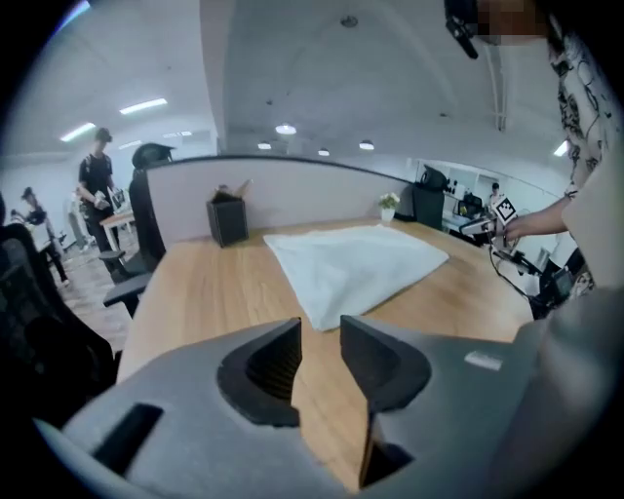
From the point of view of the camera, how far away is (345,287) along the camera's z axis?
0.883 feet

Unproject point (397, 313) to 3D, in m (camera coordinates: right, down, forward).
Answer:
(0.133, 0.113, 0.219)

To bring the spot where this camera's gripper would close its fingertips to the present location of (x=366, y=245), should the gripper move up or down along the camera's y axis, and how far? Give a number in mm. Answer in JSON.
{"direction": "up", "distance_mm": 57}

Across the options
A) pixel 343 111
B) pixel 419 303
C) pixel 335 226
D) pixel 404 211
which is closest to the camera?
pixel 419 303

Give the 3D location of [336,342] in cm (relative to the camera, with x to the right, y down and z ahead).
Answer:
(2.5, 12.7, 17.2)

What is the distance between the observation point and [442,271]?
0.338 m

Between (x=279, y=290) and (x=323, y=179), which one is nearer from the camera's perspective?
(x=279, y=290)

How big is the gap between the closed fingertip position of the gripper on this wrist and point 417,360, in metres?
0.073

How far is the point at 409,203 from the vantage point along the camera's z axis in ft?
3.262

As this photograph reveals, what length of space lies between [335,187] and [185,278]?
620 millimetres

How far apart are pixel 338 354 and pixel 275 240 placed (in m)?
0.352

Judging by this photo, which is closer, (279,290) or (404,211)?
(279,290)

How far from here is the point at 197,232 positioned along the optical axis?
1.337 ft

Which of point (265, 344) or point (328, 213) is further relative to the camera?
point (328, 213)

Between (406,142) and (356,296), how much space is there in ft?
20.803

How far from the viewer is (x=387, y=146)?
15.794ft

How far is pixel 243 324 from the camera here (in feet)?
0.602

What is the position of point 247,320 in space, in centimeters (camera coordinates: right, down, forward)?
(-10.4, 10.9, 19.1)

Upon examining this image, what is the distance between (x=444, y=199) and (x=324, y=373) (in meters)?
1.529

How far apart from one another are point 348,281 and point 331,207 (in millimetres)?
453

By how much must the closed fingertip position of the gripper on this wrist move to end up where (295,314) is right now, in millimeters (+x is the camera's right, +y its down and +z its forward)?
(-42, 50, 100)

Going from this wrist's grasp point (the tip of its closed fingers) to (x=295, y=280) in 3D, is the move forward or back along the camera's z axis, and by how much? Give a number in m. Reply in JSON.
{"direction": "forward", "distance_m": 0.165}

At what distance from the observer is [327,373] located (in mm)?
136

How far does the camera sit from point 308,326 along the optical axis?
0.629ft

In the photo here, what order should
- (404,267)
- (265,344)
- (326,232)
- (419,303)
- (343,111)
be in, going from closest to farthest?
1. (265,344)
2. (419,303)
3. (404,267)
4. (326,232)
5. (343,111)

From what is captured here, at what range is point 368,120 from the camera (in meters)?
4.089

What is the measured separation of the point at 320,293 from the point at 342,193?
543mm
